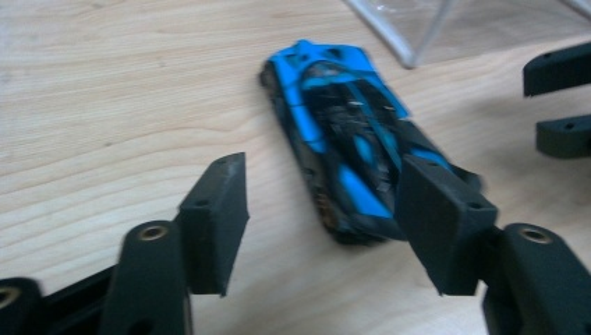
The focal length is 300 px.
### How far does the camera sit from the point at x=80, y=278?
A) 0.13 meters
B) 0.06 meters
A)

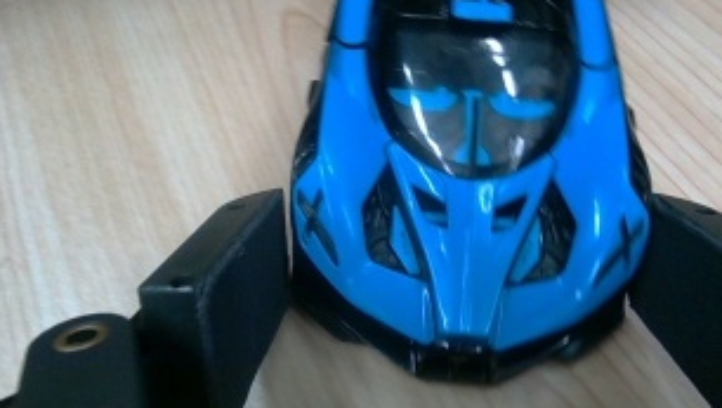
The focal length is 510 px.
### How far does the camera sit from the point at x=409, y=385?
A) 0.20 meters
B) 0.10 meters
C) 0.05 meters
B)

